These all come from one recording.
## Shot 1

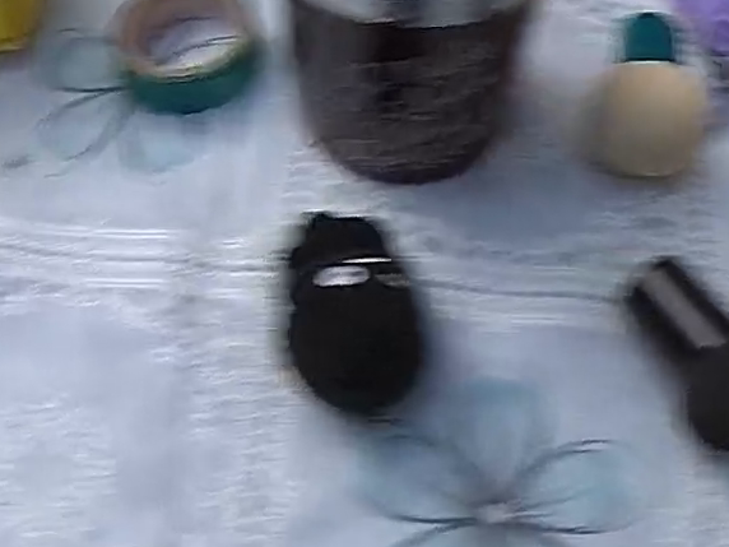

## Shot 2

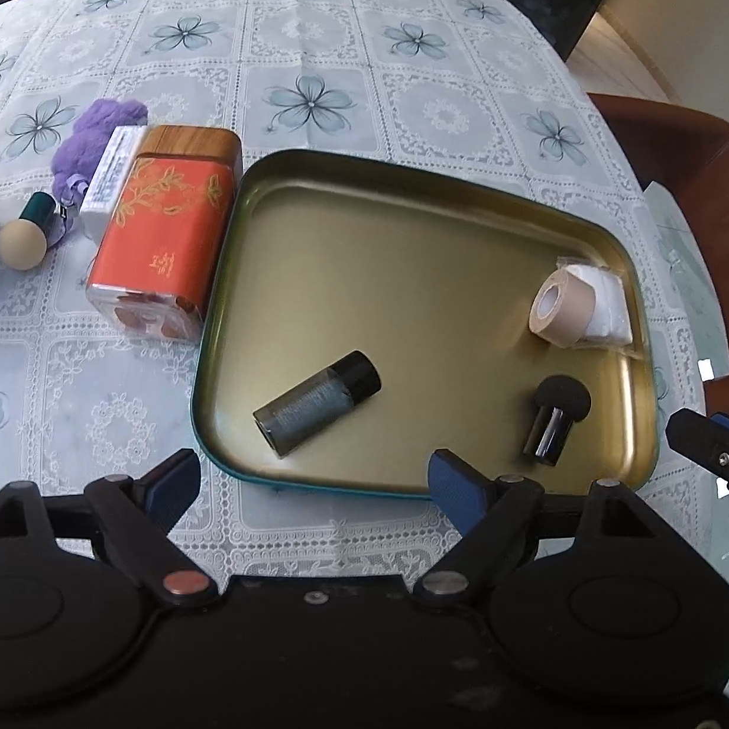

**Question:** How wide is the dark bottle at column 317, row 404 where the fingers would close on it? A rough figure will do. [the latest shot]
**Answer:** 3 cm or so.

